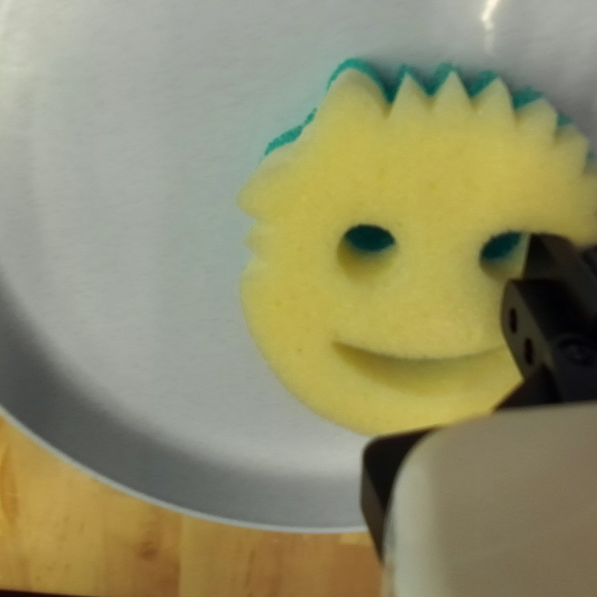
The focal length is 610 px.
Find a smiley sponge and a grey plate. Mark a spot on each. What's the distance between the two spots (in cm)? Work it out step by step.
Smiley sponge: at (398, 194), depth ≈ 14.3 cm
Grey plate: at (71, 108), depth ≈ 17.0 cm
Offset across the image ≈ 9.3 cm
Depth offset = 17.0 − 14.3 = 2.7 cm
Distance = √(offset across the image² + depth offset²) = √(9.3² + 2.7²) = 9.7 cm
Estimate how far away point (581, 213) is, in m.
0.143
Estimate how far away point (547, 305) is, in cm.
13.3
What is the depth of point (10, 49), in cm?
16.2
